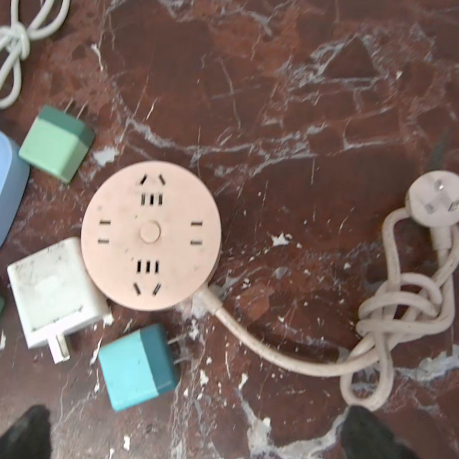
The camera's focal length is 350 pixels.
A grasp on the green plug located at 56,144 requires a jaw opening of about 46 mm.
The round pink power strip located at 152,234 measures 100 mm across.
